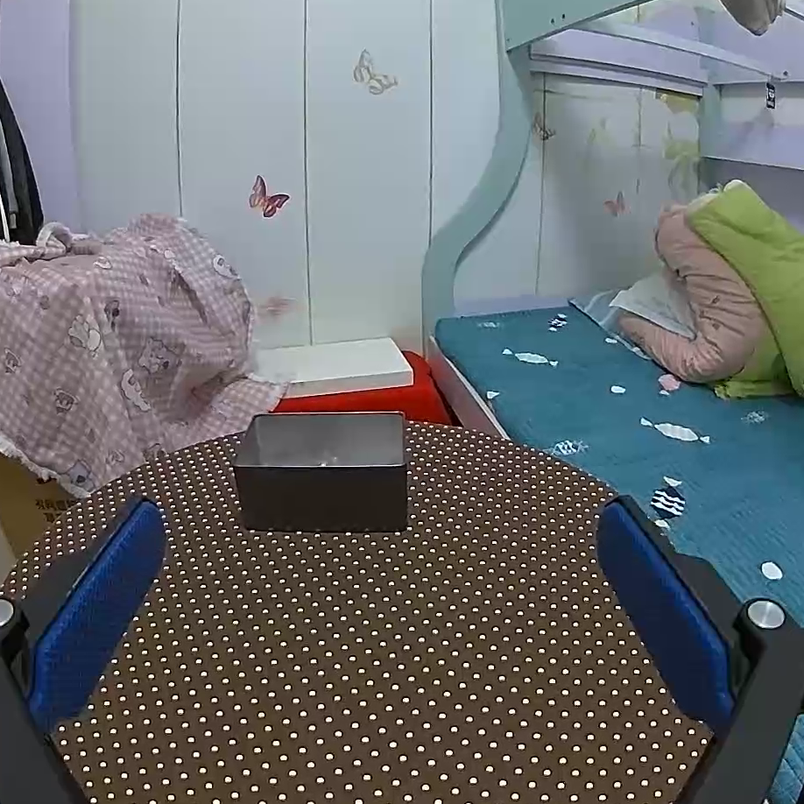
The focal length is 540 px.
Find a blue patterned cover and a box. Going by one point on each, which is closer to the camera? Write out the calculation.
Blue patterned cover: pixel (762, 497), depth ≈ 81.8 cm
Box: pixel (328, 473), depth ≈ 42.1 cm
Comparison: 42.1 < 81.8
Closer to the camera: box
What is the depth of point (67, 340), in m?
0.90
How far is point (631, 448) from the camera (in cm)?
103.7
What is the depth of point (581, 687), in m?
0.28
